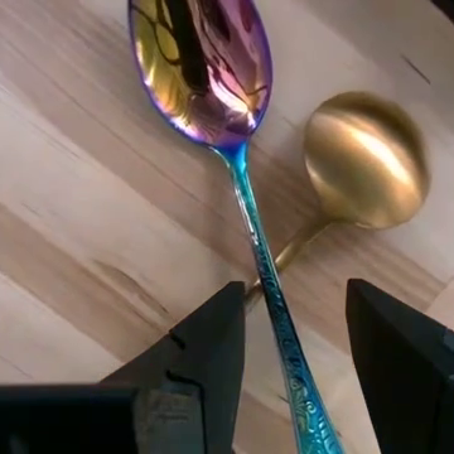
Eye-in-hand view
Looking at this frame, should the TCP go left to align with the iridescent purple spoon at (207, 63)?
Yes.
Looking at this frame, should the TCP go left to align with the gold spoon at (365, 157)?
No.
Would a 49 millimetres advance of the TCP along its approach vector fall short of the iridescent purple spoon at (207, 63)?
No.
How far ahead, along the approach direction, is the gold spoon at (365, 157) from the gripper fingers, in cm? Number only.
1.7
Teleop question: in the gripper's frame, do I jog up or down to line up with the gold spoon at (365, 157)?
up
